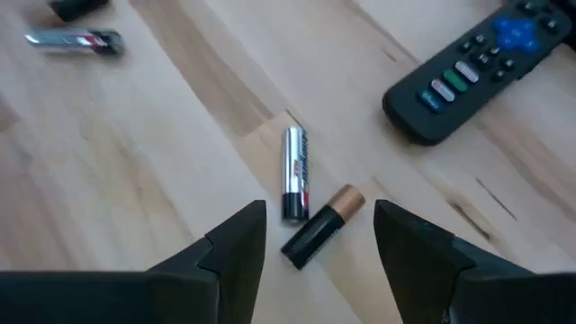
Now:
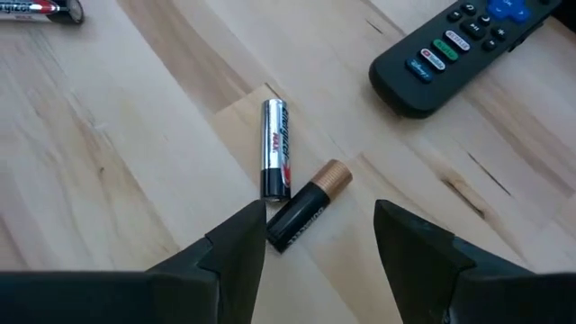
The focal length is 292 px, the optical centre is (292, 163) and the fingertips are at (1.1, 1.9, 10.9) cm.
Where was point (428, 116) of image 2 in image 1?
[438, 143]
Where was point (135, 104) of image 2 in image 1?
[168, 129]
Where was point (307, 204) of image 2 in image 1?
[323, 226]
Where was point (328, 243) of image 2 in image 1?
[343, 261]
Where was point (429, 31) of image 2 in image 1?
[440, 62]
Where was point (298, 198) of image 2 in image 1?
[315, 220]
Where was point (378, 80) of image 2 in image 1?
[391, 110]
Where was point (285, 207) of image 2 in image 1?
[304, 228]
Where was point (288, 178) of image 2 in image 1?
[307, 202]
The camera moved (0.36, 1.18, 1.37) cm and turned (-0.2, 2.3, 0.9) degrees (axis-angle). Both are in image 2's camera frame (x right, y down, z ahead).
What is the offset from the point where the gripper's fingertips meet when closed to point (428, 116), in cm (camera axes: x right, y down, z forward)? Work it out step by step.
In image 1: (438, 143)
Lens distortion: small
Without the rotation = (438, 143) rotated by (0.2, -2.3, -0.9) degrees = (423, 140)
Disparity in y = 140 - 116 = 24 px
Pixels from centre = 140 - 163 = -23 px
Depth = (focal length * move down - pixels from centre * move ahead) / disparity = (292 * 1.18 - (-23) * 1.37) / 24 = (344.56 - (-31.51)) / 24 = 376.07 / 24 = 15.7 cm
Right of the camera = (x - centre x) * depth / focal length = (428 - 292) * 15.7 / 292 = 7.3 cm
Down from the camera = (y - centre y) * depth / focal length = (116 - 163) * 15.7 / 292 = -2.5 cm
From the fingertips = (right, down, depth) - fingertips = (7.3, -2.5, 15.7) - (1.1, 1.9, 10.9) = (6.2, -4.4, 4.8) cm
Between the fingers? no
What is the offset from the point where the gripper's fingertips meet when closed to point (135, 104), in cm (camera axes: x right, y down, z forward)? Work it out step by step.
In image 1: (168, 129)
Lens distortion: small
Without the rotation = (168, 129) rotated by (0.2, -2.3, -0.9) degrees = (153, 129)
Disparity in y = 129 - 104 = 25 px
Pixels from centre = 129 - 163 = -34 px
Depth = (focal length * move down - pixels from centre * move ahead) / disparity = (292 * 1.18 - (-34) * 1.37) / 25 = (344.56 - (-46.58)) / 25 = 391.14 / 25 = 15.6 cm
Right of the camera = (x - centre x) * depth / focal length = (135 - 292) * 15.6 / 292 = -8.4 cm
Down from the camera = (y - centre y) * depth / focal length = (104 - 163) * 15.6 / 292 = -3.2 cm
From the fingertips = (right, down, depth) - fingertips = (-8.4, -3.2, 15.6) - (1.1, 1.9, 10.9) = (-9.5, -5.1, 4.7) cm
Between the fingers? no
